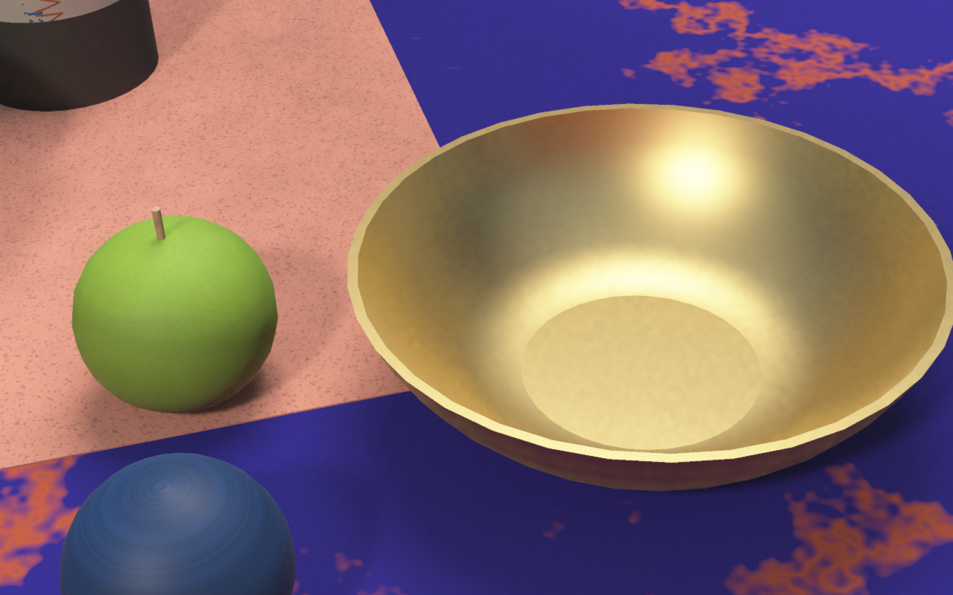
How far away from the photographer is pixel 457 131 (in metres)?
0.575

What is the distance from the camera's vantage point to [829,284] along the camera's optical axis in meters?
0.458

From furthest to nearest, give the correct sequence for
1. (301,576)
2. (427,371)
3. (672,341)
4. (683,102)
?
(683,102)
(672,341)
(427,371)
(301,576)

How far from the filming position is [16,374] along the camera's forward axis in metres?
0.462

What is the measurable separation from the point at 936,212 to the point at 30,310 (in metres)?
0.318

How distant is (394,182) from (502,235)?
45 mm

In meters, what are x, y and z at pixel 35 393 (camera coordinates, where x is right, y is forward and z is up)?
(-0.138, 0.454, -0.030)

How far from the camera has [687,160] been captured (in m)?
0.491

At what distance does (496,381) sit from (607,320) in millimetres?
47

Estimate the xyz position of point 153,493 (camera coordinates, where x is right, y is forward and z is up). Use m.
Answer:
(-0.075, 0.338, -0.046)

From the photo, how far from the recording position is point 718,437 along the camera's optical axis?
424 mm

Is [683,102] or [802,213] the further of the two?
[683,102]

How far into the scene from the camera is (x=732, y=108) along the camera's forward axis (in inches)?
22.99

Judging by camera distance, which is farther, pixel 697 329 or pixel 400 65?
pixel 400 65

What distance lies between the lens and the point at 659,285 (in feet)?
1.582

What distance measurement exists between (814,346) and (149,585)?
0.220 metres

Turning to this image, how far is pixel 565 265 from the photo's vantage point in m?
0.486

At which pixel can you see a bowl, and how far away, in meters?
[651,292], 0.480 meters
